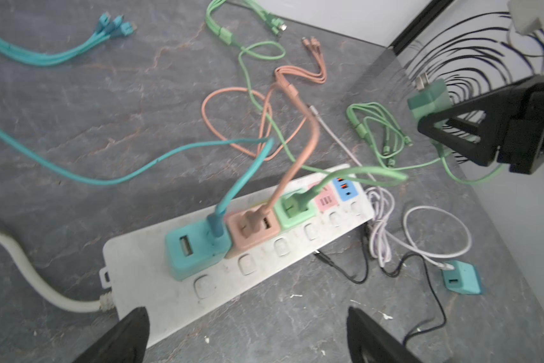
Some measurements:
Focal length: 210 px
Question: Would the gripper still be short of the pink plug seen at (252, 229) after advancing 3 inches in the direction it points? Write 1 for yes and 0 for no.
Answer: 0

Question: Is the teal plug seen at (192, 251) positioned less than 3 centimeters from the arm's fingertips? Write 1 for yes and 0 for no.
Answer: 0

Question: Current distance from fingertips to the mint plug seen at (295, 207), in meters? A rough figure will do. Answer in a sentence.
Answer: Measured at the fingertips, my distance to the mint plug seen at (295, 207) is 0.09 meters.

